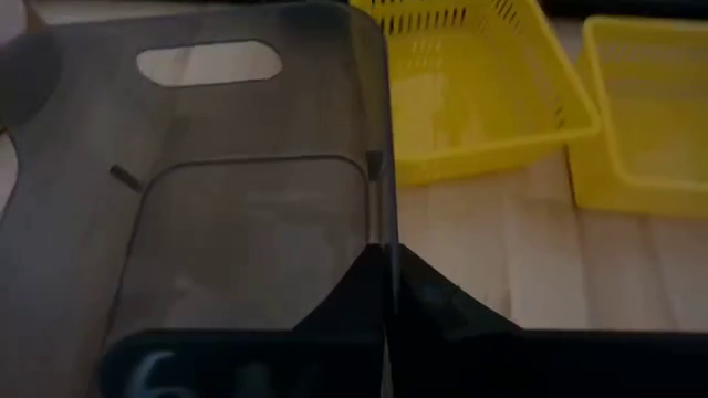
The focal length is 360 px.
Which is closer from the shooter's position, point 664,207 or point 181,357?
point 181,357

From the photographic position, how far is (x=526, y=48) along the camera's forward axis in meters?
0.233

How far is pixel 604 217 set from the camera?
0.219 m

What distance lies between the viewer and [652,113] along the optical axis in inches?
9.86

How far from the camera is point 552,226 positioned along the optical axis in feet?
0.711

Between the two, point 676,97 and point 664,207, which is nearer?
point 664,207

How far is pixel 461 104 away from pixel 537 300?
138 millimetres

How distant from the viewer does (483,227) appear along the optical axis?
217mm

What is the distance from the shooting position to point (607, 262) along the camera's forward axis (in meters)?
0.208

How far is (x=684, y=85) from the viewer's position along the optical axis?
249 mm

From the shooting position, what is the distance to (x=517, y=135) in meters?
0.239

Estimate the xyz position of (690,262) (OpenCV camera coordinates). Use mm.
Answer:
(196, 35, 207)

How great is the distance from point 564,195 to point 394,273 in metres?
0.185

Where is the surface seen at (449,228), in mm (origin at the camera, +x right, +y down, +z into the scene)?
(56, 16, 217)

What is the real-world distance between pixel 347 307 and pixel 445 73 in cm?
23.9

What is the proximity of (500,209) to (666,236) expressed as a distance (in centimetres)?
10.0

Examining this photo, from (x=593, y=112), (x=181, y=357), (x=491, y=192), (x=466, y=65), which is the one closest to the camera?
(x=181, y=357)

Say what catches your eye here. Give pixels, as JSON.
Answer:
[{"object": "dark grey basket", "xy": [221, 221]}]
